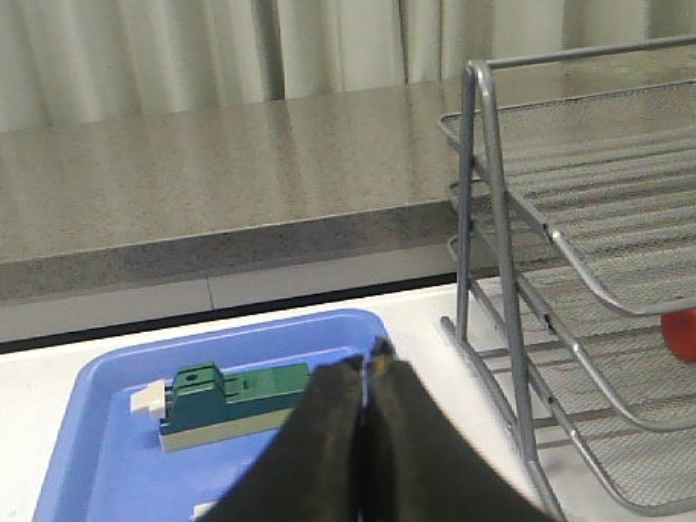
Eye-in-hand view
Question: Am I right that the spot at (640,455) is closer to the camera than the spot at (111,58), or not?
Answer: yes

Question: Tell me how far it is between the spot at (640,455) and the spot at (41,85).
Answer: They're about 1.11 m apart.

Question: Where along the depth axis is the spot at (585,23), counting from the camera?
Answer: That's 1.32 m.

Question: How far does the spot at (41,85) lie from the point of view of this shot?
Answer: That's 1.25 m.

Question: What distance separates the spot at (46,35) from the camera?
Answer: I'd say 1.20 m.

